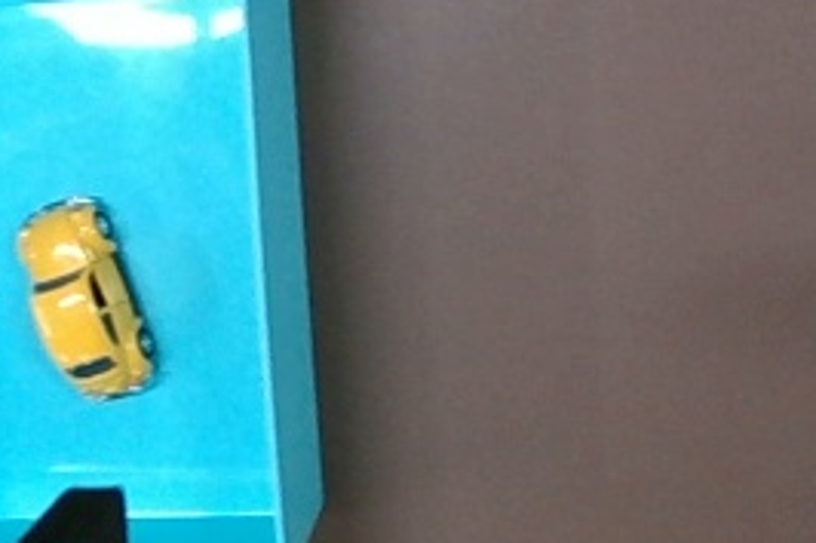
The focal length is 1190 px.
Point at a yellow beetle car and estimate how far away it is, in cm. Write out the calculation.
Position in the image: (90, 305)
Opposite edges: (50, 207), (113, 396)
Size in the image = √((113 - 50)² + (396 - 207)²) = 199 px
True size ≈ 10.9 cm
Depth = focal length × true size / size in the image = 1190 × 10.9 / 199 = 65.2 cm
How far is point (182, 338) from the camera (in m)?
0.667
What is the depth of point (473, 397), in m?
0.655
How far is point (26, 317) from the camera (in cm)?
67.3
